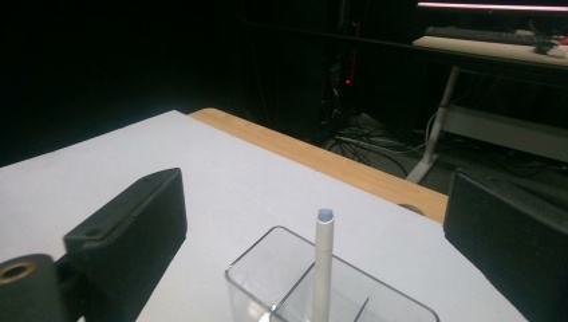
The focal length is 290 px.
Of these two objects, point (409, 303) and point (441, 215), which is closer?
point (409, 303)

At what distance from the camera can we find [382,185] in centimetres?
48.1

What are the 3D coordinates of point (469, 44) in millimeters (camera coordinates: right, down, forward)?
(716, -446, 1113)

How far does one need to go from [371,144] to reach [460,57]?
114.2 centimetres

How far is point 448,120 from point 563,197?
2.351ft

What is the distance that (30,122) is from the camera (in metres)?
0.816

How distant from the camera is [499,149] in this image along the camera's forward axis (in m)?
1.836

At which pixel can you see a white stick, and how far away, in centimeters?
(323, 267), 20.6 centimeters

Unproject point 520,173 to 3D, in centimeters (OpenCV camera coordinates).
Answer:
(140.0, 7.7, 170.8)

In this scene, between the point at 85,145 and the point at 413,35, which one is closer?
the point at 85,145

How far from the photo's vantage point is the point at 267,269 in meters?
0.207

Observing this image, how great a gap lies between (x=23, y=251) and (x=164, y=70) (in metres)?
0.960

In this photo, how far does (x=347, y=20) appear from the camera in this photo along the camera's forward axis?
1874mm

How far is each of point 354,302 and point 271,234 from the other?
0.255 feet

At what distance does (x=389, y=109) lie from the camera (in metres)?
2.009

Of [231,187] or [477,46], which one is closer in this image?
[231,187]

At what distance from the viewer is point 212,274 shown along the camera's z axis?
312 mm

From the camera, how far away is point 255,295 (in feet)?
0.609
